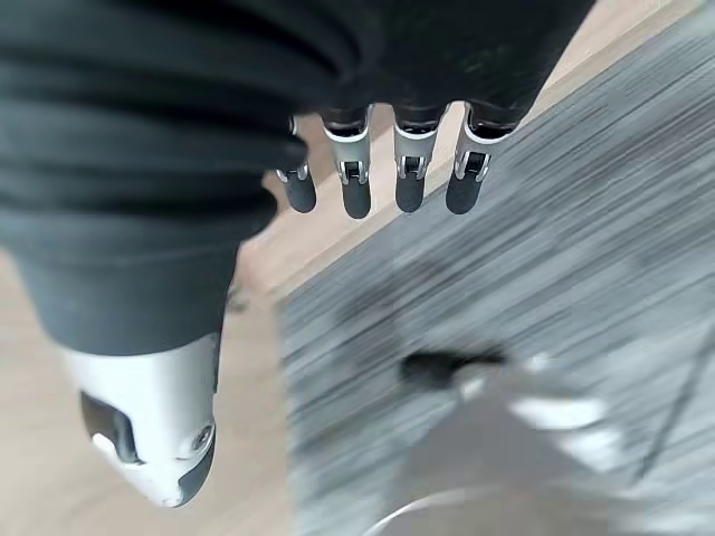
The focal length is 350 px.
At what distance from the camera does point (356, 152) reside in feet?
0.50

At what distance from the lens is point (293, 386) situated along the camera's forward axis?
27.93 inches

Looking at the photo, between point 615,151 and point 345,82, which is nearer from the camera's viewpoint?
point 345,82

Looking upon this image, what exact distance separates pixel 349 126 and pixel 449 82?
0.07m

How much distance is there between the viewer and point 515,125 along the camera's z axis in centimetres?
12.3

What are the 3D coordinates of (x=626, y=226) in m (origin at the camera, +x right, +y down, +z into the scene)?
(0.421, -0.089, 0.518)

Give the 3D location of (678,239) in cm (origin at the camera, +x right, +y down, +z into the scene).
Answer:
(47.6, -6.6, 49.0)

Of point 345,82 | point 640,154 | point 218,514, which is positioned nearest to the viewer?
point 345,82

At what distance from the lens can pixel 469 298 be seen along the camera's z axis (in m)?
0.59

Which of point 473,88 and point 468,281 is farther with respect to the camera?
point 468,281

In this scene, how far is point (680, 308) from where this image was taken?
482 millimetres

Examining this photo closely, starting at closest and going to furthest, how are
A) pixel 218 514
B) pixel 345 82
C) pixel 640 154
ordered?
pixel 345 82
pixel 218 514
pixel 640 154

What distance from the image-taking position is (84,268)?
0.05 meters

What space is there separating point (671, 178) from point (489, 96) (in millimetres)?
625

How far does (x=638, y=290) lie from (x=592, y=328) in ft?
0.26

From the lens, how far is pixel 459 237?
2.008 feet

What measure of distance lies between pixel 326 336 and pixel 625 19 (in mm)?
677

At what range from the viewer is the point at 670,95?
0.51 m

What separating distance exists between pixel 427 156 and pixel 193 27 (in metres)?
0.14

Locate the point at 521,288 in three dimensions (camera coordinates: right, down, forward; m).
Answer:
(0.290, 0.004, 0.566)

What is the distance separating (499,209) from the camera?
1.938 feet

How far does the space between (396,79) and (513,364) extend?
581 mm
